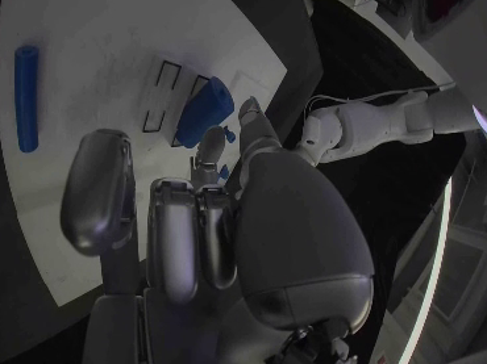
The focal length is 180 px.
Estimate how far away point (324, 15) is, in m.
1.019
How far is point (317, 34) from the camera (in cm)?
104.5
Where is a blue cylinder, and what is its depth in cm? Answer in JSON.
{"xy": [212, 104], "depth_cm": 15.0}
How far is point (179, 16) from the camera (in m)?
0.121
